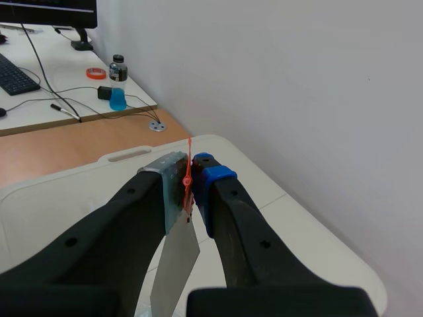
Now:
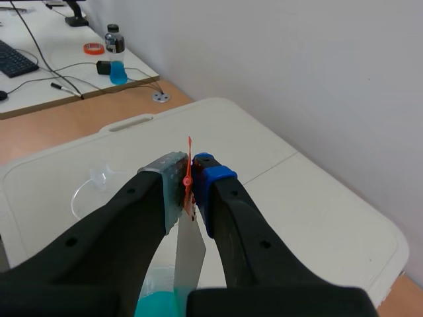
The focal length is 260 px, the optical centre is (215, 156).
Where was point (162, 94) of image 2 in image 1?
[159, 123]
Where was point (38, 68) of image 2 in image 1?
[39, 88]
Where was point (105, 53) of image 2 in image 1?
[107, 79]
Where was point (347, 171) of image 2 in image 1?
[332, 214]
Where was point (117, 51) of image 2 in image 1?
[120, 79]
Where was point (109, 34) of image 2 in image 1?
[114, 63]
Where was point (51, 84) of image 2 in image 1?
[51, 105]
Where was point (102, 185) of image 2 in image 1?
hidden
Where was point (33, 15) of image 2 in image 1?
[40, 36]
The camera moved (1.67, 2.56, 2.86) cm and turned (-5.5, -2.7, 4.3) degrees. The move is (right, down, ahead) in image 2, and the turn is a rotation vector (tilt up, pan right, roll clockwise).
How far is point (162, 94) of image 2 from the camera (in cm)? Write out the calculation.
Match in image 1: (159, 123)
Lens distortion: small
With the camera's turn undone = (159, 123) rotated by (5.5, 2.7, -4.3) degrees = (168, 102)
Disparity in y = 102 - 94 = 8 px, too small to triangulate
Estimated depth: about 105.5 cm
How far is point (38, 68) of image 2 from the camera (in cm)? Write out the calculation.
Match in image 1: (39, 88)
Lens distortion: small
With the camera's turn undone = (39, 88) rotated by (5.5, 2.7, -4.3) degrees = (46, 76)
Disparity in x = 46 - 38 = 8 px, too small to triangulate
Estimated depth: about 103.0 cm
